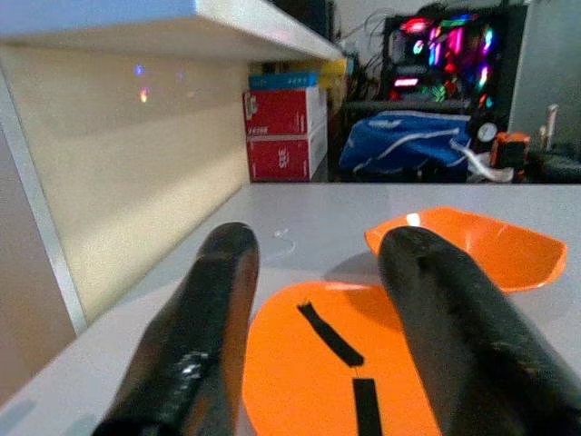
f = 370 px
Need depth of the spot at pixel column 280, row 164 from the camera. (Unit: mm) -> Somewhere near 865 mm.
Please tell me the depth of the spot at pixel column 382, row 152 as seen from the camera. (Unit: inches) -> It's 33.1 in away.
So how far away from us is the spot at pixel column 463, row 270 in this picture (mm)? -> 71 mm or so.
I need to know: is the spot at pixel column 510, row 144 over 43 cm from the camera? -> yes
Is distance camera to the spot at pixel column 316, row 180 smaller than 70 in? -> yes
